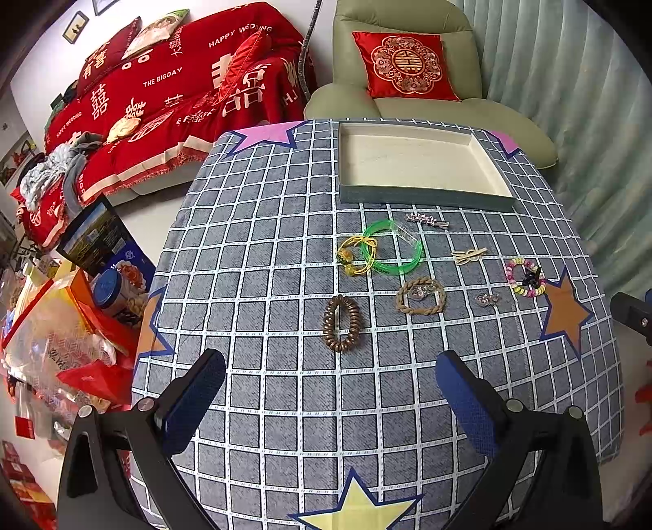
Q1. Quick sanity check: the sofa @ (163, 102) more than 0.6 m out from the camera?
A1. Yes.

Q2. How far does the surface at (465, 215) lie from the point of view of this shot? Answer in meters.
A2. Somewhere near 0.328 m.

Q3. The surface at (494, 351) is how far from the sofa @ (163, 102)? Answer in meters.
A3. They're about 1.823 m apart.

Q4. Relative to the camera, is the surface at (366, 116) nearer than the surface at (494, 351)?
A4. No.

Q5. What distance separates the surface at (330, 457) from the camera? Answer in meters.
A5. Looks like 0.196 m.

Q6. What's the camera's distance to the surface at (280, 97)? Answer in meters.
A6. 0.713 m or so.

